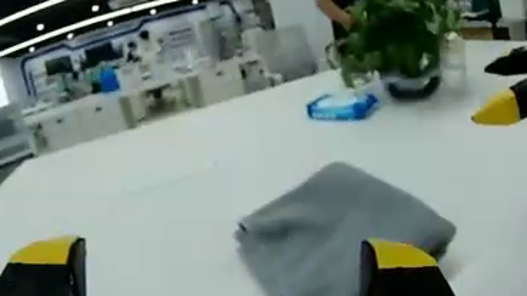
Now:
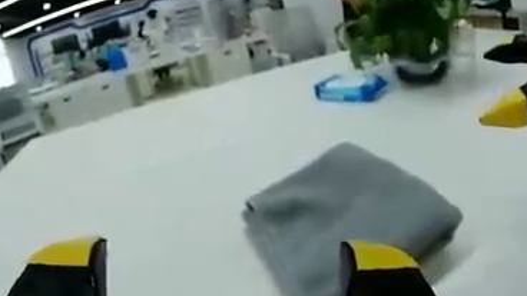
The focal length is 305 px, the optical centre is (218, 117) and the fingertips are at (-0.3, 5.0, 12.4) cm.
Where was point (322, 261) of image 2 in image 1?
[317, 278]
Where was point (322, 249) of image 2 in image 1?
[317, 266]
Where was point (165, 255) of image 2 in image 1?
[157, 274]
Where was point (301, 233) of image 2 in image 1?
[295, 252]
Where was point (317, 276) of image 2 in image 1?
[312, 293]
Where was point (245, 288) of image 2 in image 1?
out of view
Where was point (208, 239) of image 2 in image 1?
[200, 259]
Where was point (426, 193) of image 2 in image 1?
[418, 209]
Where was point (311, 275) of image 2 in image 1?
[306, 292]
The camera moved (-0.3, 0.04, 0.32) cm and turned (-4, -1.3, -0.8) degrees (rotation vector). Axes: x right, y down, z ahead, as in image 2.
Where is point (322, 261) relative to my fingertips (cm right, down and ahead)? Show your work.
In image 1: (317, 278)
Lens distortion: too large to triangulate
Depth ≈ 24.8 cm
Right of the camera ≈ 9.6 cm
Down from the camera ≈ 13.4 cm
Offset = (right, down, depth) − fingertips = (9.6, 13.4, 24.8) − (-0.3, 5.0, 12.4) = (9.9, 8.4, 12.4) cm
Between the fingers? no
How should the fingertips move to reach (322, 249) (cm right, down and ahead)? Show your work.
In image 1: (317, 266)
Lens distortion: too large to triangulate
Depth ≈ 25.7 cm
Right of the camera ≈ 9.9 cm
Down from the camera ≈ 12.5 cm
Offset = (right, down, depth) − fingertips = (9.9, 12.5, 25.7) − (-0.3, 5.0, 12.4) = (10.2, 7.5, 13.3) cm
Between the fingers? no
